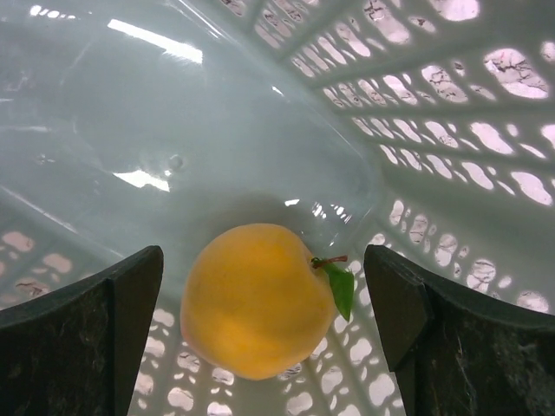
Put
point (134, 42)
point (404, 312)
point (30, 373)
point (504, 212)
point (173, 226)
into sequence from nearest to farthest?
point (30, 373) → point (404, 312) → point (504, 212) → point (134, 42) → point (173, 226)

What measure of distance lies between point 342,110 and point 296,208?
0.221ft

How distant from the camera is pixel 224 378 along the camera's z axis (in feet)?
0.575

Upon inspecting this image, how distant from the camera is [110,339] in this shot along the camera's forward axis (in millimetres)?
101

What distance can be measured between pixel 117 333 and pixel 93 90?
0.144 meters

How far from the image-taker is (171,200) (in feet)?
0.699

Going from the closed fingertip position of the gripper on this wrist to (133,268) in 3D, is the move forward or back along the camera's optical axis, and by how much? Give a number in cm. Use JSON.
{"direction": "back", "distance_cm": 3.1}

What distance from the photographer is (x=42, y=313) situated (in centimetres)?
7.7

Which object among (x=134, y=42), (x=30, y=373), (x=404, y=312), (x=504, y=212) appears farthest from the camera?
(x=134, y=42)

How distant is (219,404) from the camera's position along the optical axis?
166mm

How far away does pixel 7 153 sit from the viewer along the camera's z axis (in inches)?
7.61

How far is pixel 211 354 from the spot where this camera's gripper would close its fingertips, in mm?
59

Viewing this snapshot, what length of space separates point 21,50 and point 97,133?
54 millimetres

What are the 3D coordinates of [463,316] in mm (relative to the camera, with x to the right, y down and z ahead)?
(40, 23, 73)

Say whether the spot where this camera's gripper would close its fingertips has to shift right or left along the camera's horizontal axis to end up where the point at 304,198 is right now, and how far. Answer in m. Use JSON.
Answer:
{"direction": "right", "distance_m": 0.023}

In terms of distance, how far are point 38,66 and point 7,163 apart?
0.059 meters

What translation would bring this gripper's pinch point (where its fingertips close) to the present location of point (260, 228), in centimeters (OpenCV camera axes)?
(-0.3, -0.8, 3.9)

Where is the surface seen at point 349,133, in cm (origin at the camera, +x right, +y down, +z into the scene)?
(4.4, -4.8, 21.2)

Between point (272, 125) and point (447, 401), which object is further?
point (272, 125)

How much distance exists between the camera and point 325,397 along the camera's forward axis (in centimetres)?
17.2

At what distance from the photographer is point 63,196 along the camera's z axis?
0.671 feet

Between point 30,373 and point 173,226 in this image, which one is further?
point 173,226

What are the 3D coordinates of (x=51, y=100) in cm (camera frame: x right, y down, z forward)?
(-12.6, -6.1, 18.7)

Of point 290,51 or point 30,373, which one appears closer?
point 30,373

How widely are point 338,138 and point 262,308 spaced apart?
114 millimetres

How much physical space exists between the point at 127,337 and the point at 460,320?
0.099 m

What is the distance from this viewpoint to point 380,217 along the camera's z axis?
0.224 m
